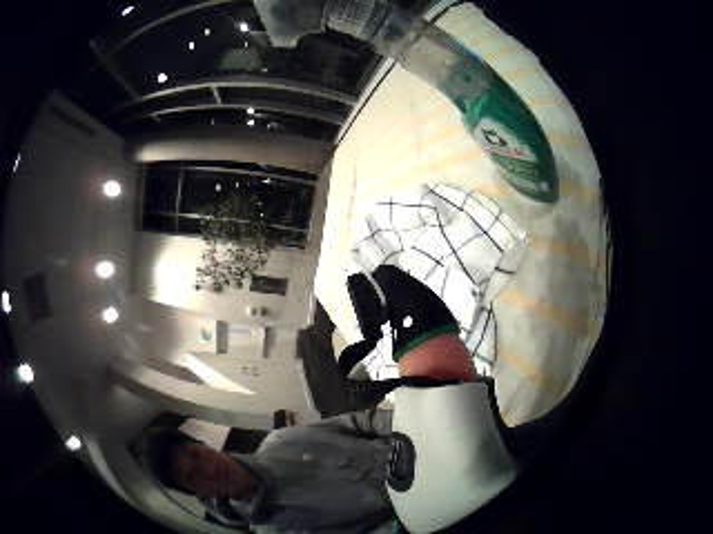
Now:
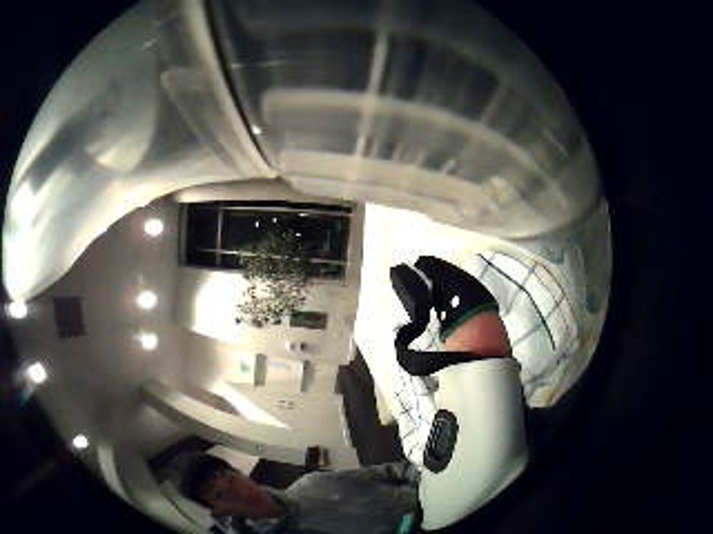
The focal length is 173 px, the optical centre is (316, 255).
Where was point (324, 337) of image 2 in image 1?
[284, 301]
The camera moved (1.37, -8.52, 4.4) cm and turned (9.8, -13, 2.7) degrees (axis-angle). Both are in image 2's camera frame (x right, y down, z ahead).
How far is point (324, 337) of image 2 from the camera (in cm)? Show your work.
Same point in image 1: (284, 301)
Lens distortion: small
Corrected for the turn = (284, 301) rotated by (-9.8, 13, -2.7) degrees = (326, 334)
Disparity in y = 334 − 337 = -3 px, too small to triangulate
Depth ≈ 348.0 cm
